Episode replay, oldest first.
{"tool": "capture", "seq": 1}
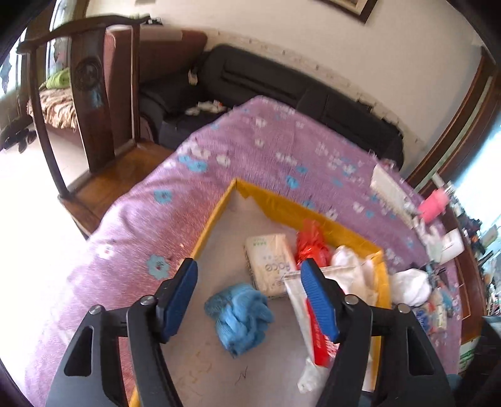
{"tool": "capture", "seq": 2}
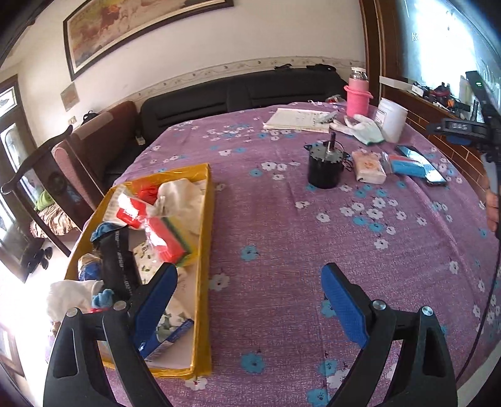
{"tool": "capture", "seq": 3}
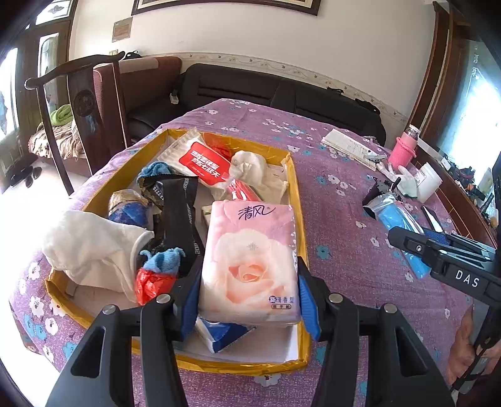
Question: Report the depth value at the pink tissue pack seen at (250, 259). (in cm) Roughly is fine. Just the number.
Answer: 10

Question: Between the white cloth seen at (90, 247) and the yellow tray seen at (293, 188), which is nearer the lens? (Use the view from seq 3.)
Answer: white cloth

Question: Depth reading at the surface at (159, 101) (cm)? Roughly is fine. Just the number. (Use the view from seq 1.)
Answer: 90

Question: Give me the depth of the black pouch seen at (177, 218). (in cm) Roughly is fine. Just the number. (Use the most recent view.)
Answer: 17

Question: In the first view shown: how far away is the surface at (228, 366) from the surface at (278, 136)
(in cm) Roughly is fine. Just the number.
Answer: 43

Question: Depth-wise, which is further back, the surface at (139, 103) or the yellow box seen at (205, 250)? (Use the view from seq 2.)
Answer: surface at (139, 103)

